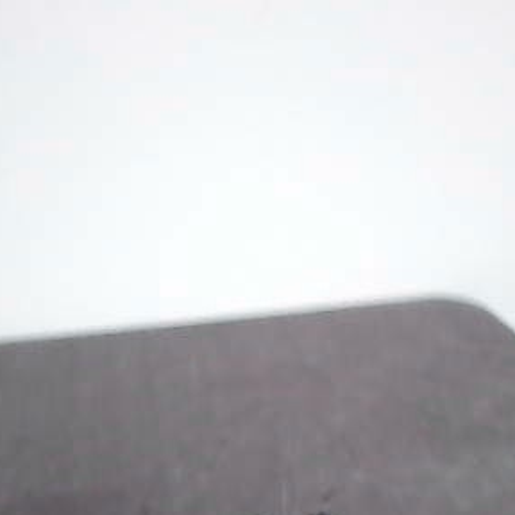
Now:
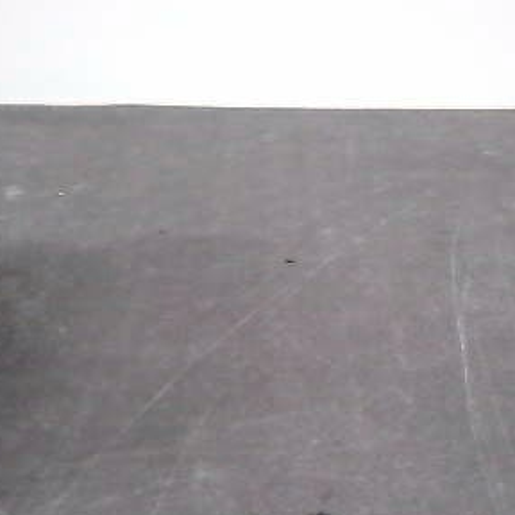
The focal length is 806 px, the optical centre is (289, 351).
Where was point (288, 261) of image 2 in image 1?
[144, 513]
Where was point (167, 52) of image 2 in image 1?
[19, 295]
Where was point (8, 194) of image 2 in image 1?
out of view
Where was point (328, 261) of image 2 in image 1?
[177, 508]
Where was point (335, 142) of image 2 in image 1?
[179, 364]
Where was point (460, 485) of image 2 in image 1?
out of view
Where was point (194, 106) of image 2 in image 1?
[49, 336]
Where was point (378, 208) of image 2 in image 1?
[219, 439]
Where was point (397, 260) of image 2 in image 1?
[237, 498]
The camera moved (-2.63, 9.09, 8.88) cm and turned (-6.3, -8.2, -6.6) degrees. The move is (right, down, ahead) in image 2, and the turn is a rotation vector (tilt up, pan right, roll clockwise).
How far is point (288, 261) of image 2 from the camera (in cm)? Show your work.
Match in image 1: (144, 513)
Lens distortion: small
Without the rotation = (144, 513) rotated by (6.3, 8.2, 6.6) degrees = (250, 410)
Disparity in y = 410 − 261 = 149 px
Pixels from centre = 410 − 351 = 59 px
Depth = (focal length × move down − pixels from centre × move ahead) / disparity = (806 × 9.09 − 59 × 8.88) / 149 = (7326.54 − 523.92) / 149 = 6802.62 / 149 = 45.7 cm
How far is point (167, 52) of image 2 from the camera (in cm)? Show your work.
Match in image 1: (19, 295)
Lens distortion: small
Without the rotation = (19, 295) rotated by (6.3, 8.2, 6.6) degrees = (152, 185)
Disparity in y = 185 − 52 = 133 px
Pixels from centre = 185 − 351 = -166 px
Depth = (focal length × move down − pixels from centre × move ahead) / disparity = (806 × 9.09 − (-166) × 8.88) / 133 = (7326.54 − (-1474.08)) / 133 = 8800.62 / 133 = 66.2 cm
